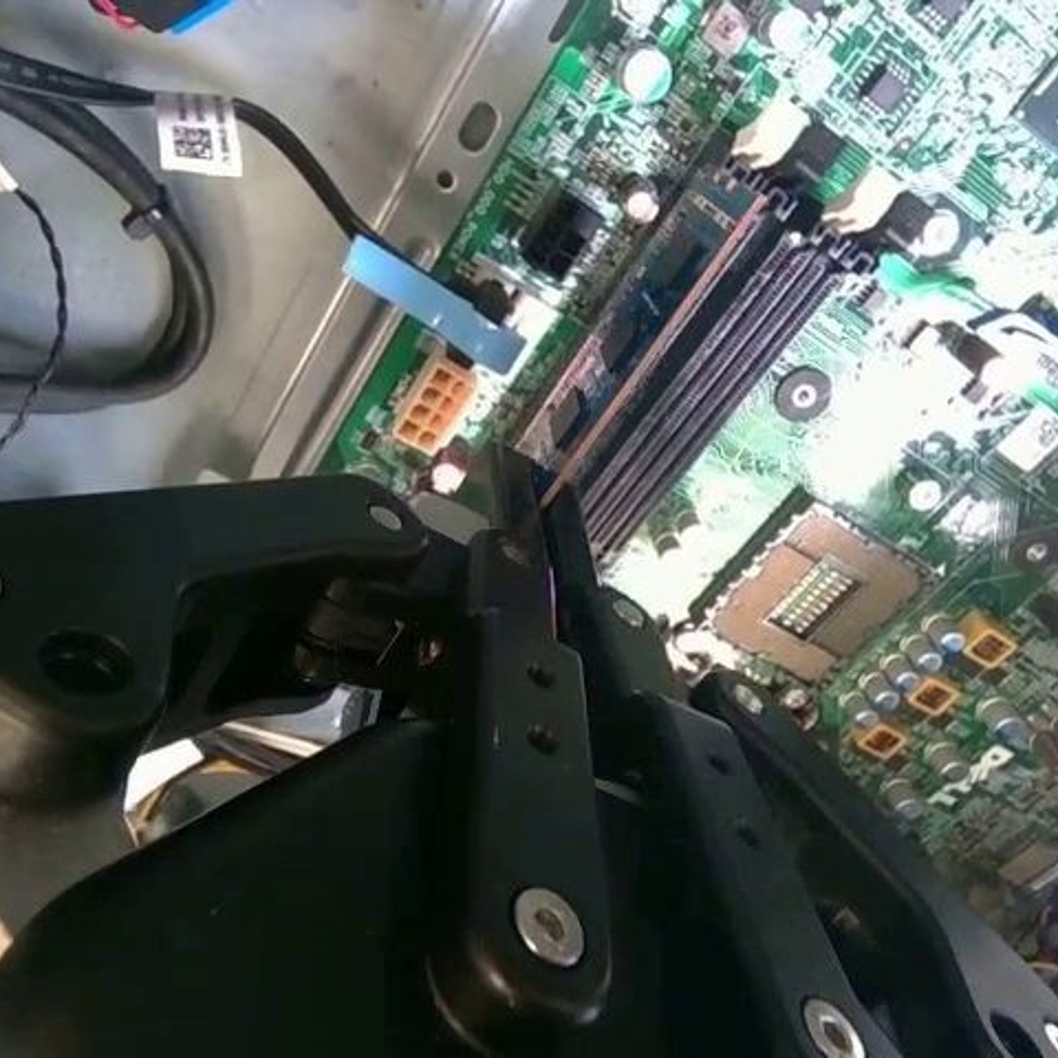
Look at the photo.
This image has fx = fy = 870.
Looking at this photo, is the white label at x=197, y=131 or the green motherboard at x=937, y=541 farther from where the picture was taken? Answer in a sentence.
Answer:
Between the white label at x=197, y=131 and the green motherboard at x=937, y=541, the object deeper in the scene is the green motherboard.
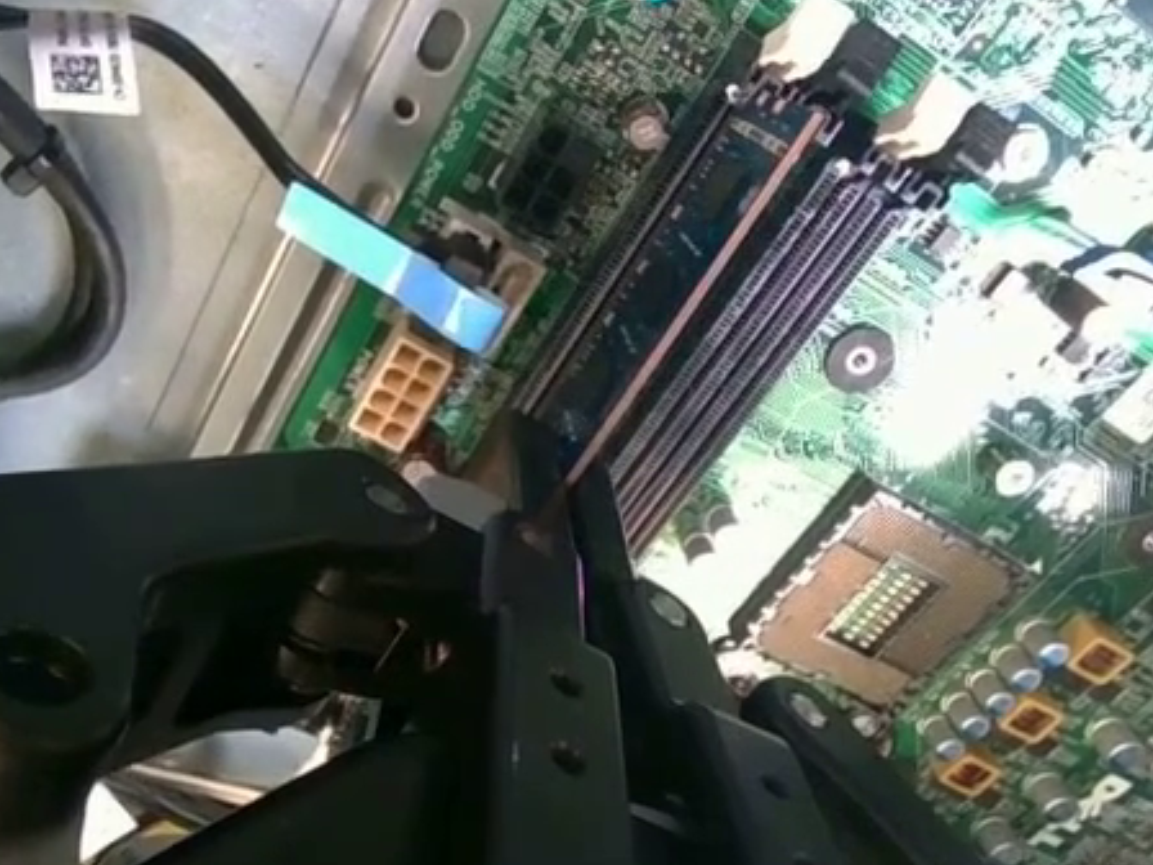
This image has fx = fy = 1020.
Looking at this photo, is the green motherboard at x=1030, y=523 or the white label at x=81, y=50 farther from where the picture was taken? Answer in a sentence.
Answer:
Between the green motherboard at x=1030, y=523 and the white label at x=81, y=50, the object deeper in the scene is the green motherboard.
